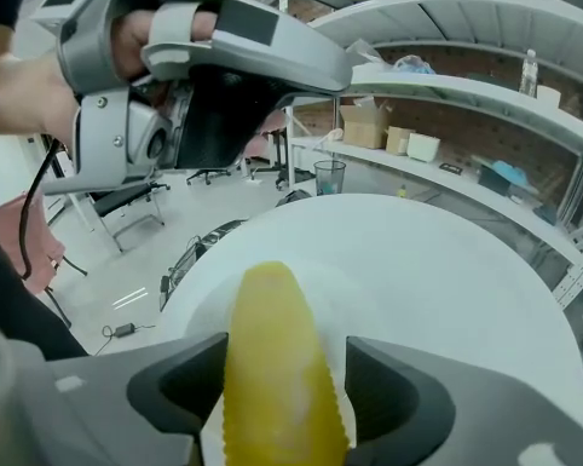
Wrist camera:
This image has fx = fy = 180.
Query: Between the spot at (154, 309) and the spot at (417, 124), which is at greater depth?
Result: the spot at (417, 124)
Query: Camera-to-spot at (130, 269) range? Report lengths in centimeters.
Result: 114 cm
Query: What's the depth to the spot at (368, 149)? Report lengths in centimeters.
Result: 99 cm
Query: The spot at (207, 188) — depth? Report lengths in centimeters.
Result: 234 cm
Query: Could you estimate how much farther the spot at (400, 182) is from the camera than the spot at (175, 105)? Report lengths in centimeters.
Result: 127 cm
